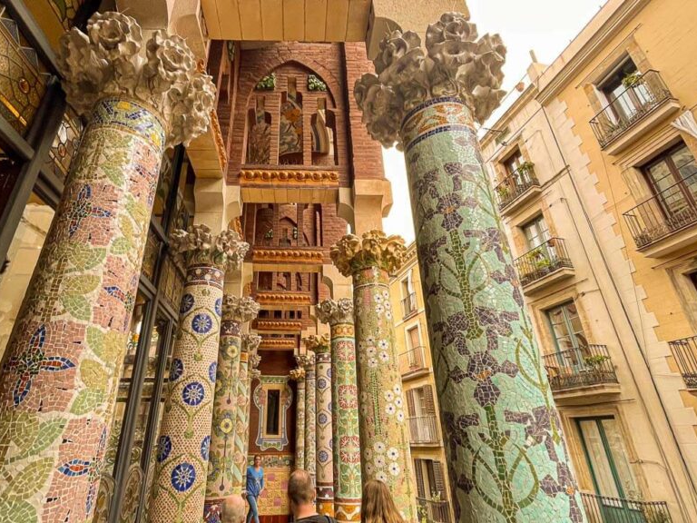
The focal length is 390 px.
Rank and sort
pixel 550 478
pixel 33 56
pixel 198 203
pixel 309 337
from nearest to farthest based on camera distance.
pixel 550 478, pixel 33 56, pixel 198 203, pixel 309 337

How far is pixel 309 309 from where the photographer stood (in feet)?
42.4

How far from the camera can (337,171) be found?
695 cm

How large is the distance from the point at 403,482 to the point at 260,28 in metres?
5.33

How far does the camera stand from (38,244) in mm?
2370

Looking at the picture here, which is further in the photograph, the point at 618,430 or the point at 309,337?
the point at 309,337

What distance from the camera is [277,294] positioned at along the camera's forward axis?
11991mm

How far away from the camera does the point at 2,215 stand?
6.52 ft

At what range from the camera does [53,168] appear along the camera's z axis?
97.1 inches

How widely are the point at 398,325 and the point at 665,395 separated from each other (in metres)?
10.7

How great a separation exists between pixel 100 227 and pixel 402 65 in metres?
2.18

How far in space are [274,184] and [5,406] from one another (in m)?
5.58

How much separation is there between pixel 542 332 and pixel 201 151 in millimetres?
9359

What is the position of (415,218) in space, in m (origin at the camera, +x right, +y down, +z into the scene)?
(0.39, -0.26, 2.44)

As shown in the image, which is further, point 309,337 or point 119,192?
point 309,337

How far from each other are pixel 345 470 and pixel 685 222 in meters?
7.78

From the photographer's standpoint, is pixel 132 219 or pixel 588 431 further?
pixel 588 431

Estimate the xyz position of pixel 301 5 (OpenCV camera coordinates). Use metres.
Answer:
(-0.48, -2.54, 3.85)

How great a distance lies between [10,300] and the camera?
2180 millimetres

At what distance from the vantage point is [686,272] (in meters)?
8.27

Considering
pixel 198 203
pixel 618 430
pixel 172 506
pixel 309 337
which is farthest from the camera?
pixel 309 337

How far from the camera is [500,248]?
7.07 feet

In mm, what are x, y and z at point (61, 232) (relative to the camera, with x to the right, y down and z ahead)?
(-1403, -140, 1749)
